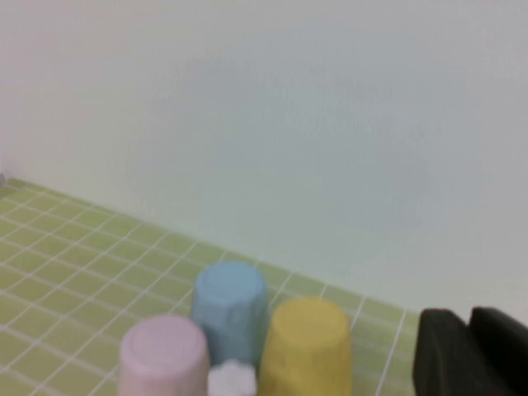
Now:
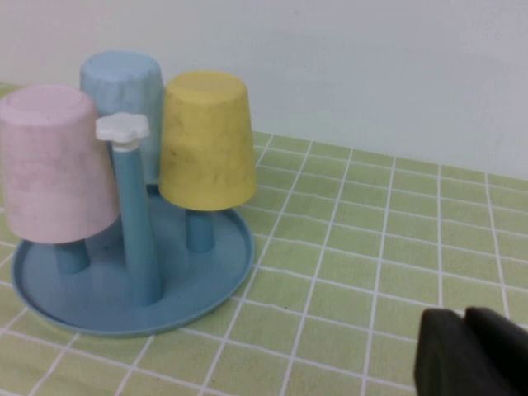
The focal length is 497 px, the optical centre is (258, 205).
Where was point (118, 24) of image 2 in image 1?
[225, 181]
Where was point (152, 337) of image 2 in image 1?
out of view
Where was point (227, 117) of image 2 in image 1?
[329, 356]
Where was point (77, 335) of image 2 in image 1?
out of view
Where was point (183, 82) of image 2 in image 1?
[289, 315]
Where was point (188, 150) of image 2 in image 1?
[288, 383]
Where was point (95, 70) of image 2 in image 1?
[208, 292]
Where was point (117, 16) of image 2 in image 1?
[225, 175]
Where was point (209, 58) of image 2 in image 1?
[307, 222]
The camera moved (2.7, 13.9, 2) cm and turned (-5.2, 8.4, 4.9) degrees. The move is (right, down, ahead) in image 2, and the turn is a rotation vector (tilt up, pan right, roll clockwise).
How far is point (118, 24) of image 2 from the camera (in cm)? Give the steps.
In image 1: (225, 181)
Lens distortion: small
Corrected for the turn = (225, 181) rotated by (5.2, -8.4, -4.9) degrees = (146, 141)
Disparity in y = 141 − 24 = 117 px
Pixels from centre = 141 − 205 = -64 px
Depth = (focal length × move down − pixels from centre × move ahead) / disparity = (497 × 13.9 − (-64) × 2) / 117 = (6908.3 − (-128)) / 117 = 7036.3 / 117 = 60.1 cm
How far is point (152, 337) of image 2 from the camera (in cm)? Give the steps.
In image 1: out of view, so can't triangulate
Depth by eye ≈ 36.5 cm
